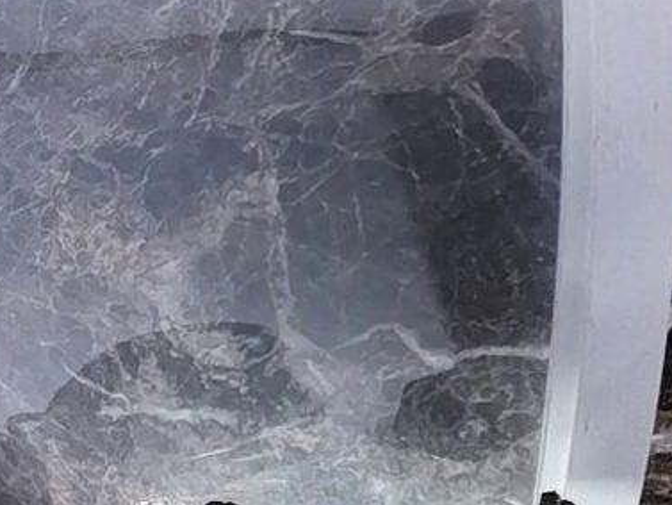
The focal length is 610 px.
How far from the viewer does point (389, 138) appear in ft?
0.405

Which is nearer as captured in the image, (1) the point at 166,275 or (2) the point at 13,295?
(1) the point at 166,275

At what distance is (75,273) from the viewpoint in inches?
6.32

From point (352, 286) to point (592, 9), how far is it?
76 mm

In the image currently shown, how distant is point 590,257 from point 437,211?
0.032 metres

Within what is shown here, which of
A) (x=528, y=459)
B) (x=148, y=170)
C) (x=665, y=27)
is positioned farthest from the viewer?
(x=148, y=170)

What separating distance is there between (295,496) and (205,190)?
0.078 meters

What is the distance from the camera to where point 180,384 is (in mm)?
152

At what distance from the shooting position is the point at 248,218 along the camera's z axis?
0.138 metres

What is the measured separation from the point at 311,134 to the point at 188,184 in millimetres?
34

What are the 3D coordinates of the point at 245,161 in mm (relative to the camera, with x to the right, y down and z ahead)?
(-21, -20, 136)

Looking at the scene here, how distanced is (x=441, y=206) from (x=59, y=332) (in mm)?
117

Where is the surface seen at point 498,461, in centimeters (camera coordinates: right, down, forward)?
(3.5, 4.6, 12.4)

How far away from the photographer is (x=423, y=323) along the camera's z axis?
12.6 centimetres

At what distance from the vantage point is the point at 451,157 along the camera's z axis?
4.71 inches

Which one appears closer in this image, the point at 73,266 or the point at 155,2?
the point at 155,2

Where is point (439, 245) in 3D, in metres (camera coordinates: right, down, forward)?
(0.021, -0.001, 0.123)

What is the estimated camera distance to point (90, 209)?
15.6 centimetres

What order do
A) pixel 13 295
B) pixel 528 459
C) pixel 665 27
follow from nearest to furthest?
1. pixel 665 27
2. pixel 528 459
3. pixel 13 295

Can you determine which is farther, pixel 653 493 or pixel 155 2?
pixel 155 2

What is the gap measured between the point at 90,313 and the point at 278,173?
7.1 centimetres

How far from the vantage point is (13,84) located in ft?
0.533

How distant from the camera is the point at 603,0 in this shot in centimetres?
10.3
